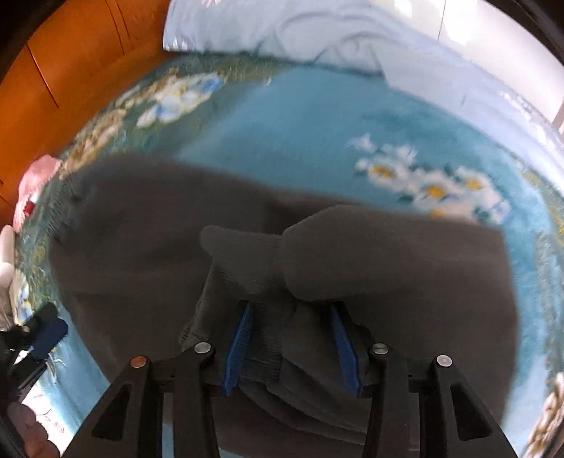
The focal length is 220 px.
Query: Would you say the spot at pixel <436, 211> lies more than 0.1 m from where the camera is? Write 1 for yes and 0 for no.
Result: 1
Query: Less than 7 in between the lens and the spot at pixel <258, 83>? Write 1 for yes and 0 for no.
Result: 0
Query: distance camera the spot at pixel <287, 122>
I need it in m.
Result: about 0.261 m
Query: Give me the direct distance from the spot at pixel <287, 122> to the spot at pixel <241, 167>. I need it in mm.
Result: about 93 mm
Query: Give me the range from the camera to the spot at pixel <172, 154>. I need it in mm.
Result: about 255 mm
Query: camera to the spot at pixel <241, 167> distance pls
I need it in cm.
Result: about 22.6 cm
